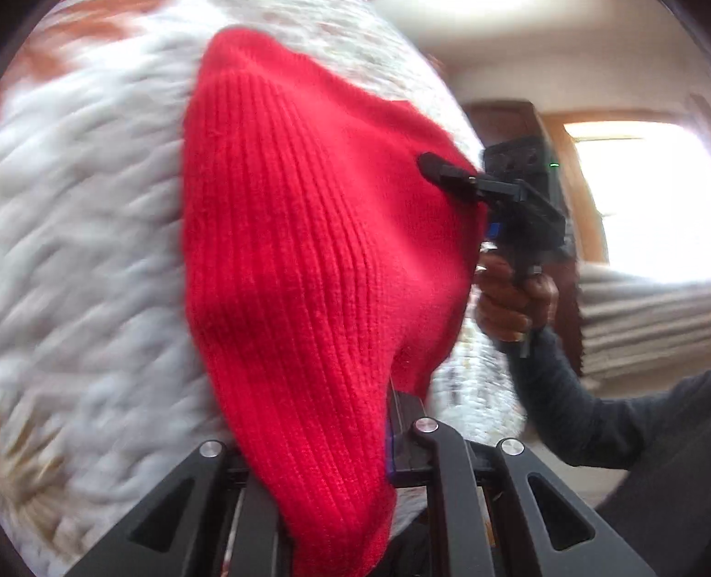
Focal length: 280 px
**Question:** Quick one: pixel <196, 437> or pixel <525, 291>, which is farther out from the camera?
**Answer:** pixel <525, 291>

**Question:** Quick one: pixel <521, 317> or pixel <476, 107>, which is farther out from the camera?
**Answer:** pixel <476, 107>

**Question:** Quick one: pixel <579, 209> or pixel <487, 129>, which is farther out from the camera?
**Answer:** pixel <487, 129>

